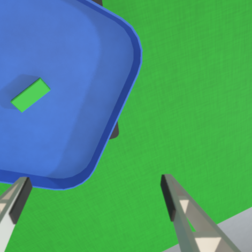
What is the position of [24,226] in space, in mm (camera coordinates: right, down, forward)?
(-212, 210, 384)

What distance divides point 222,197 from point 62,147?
48.2 cm

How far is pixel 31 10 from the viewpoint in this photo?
0.792ft

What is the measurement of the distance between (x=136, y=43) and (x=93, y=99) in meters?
0.109

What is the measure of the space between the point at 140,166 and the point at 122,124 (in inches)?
4.49

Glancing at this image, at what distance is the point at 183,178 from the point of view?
48.2 cm

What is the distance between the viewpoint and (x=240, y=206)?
0.622 m

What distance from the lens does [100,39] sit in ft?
0.934

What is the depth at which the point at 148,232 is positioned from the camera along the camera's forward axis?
0.528 m

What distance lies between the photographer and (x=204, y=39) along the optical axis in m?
0.348

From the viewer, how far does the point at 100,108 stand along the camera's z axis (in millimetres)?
329

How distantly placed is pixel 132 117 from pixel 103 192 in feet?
0.592

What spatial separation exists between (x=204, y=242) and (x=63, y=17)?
289mm

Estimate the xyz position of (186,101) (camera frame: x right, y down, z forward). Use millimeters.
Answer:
(118, -47, 390)

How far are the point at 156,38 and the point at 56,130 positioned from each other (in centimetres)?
22.6

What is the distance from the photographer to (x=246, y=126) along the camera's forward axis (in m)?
0.478

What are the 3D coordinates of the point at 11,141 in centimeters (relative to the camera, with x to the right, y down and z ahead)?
(-18.6, 2.6, 30.0)

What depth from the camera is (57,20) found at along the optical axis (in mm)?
256
